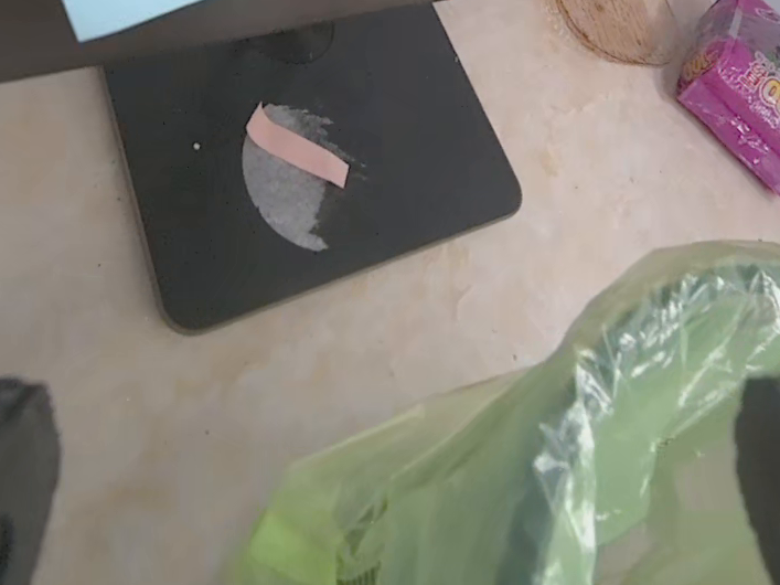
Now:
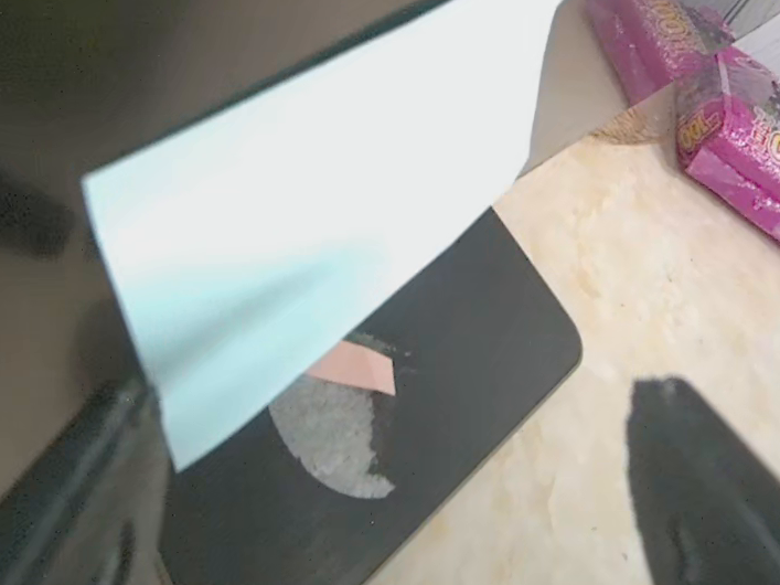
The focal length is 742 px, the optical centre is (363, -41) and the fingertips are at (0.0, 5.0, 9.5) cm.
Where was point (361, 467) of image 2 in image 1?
[305, 227]
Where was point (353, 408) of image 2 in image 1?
[308, 188]
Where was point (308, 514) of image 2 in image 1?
[255, 242]
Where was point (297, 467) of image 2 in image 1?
[255, 213]
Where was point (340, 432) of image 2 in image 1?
[294, 200]
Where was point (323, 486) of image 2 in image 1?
[272, 230]
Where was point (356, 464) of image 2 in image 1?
[302, 224]
